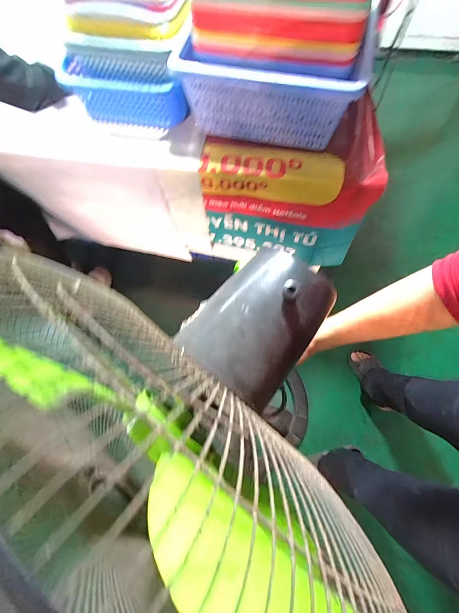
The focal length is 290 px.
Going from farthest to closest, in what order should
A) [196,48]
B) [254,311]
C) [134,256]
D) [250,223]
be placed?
[134,256]
[250,223]
[196,48]
[254,311]

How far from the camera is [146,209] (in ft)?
2.846

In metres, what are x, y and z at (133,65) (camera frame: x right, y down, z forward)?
(-0.210, -0.528, 0.643)

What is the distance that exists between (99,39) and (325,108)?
0.489m

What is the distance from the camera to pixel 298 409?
1.125m

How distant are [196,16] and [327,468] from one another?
1.257 m

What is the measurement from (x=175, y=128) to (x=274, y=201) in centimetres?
29.3

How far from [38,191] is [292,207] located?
30.81 inches

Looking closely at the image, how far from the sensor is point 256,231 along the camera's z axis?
0.860 m

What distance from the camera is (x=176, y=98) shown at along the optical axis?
2.064 feet

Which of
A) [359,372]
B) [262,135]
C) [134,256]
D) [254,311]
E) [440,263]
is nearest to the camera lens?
[254,311]

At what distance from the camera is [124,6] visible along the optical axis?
57.0 centimetres

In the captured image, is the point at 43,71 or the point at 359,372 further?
the point at 359,372

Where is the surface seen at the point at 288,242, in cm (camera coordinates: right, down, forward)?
(17.6, -19.2, 87.6)

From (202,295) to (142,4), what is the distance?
1103mm

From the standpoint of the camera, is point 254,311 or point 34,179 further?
point 34,179

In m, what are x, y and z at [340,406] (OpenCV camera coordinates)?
(0.438, 0.392, 1.156)

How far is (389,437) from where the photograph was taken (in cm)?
135.2

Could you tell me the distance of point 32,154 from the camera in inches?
28.29

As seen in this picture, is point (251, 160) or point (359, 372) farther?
point (359, 372)

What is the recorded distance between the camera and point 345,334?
0.415 metres

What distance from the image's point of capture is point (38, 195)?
0.945m

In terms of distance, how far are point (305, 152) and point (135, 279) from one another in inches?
42.23
